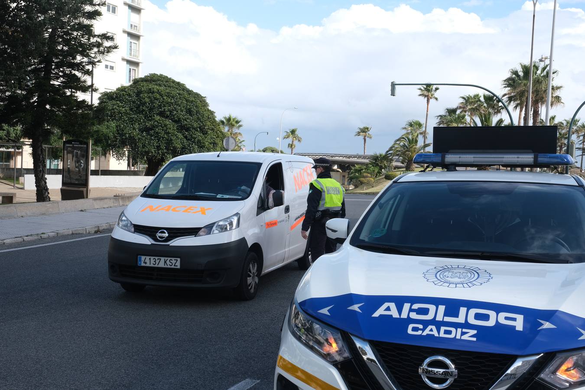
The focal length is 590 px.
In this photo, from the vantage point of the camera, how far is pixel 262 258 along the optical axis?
7.25 meters

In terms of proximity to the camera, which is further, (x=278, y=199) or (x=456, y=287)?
(x=278, y=199)

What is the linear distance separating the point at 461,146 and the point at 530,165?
164 cm

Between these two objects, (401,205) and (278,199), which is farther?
(278,199)

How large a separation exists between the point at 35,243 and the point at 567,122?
71.7 meters

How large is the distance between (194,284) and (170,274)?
0.95 feet

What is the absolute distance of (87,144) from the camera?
71.2 feet

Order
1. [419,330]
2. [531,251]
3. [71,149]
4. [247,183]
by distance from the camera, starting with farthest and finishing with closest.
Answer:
[71,149] > [247,183] > [531,251] > [419,330]

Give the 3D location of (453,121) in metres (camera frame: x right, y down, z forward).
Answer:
(16.51, -7.51, 60.41)

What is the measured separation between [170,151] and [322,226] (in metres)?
35.6

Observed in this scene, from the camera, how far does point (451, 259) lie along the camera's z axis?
11.2 feet

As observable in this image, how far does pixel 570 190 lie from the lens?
410 cm

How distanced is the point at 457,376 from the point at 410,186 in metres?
2.14

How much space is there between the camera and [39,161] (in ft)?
68.2

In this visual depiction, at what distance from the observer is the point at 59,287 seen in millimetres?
7461

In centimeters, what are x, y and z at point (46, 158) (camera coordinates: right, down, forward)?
(-1468, -216, 3506)

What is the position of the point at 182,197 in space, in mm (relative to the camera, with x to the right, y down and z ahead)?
(-1348, 29, 7211)

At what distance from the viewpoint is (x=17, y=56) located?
16.2 meters

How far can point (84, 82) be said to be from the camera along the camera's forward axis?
815 inches

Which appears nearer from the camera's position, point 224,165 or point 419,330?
point 419,330

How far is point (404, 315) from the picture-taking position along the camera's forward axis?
8.70 ft

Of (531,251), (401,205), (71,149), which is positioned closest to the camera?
(531,251)

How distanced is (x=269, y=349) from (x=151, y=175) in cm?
4200
